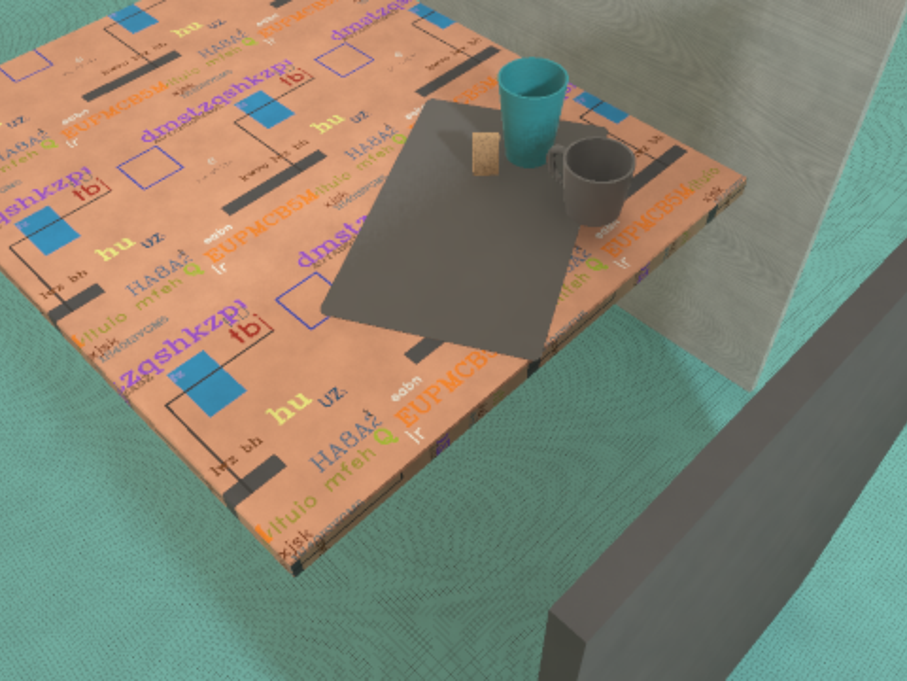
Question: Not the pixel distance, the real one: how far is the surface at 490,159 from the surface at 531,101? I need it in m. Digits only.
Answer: 0.09

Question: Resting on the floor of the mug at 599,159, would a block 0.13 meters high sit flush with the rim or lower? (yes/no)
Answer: No

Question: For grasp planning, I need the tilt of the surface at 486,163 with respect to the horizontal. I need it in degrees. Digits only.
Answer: 90

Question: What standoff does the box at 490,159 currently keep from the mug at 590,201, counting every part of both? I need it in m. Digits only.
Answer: 0.06

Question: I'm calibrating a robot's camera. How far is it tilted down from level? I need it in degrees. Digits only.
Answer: 51

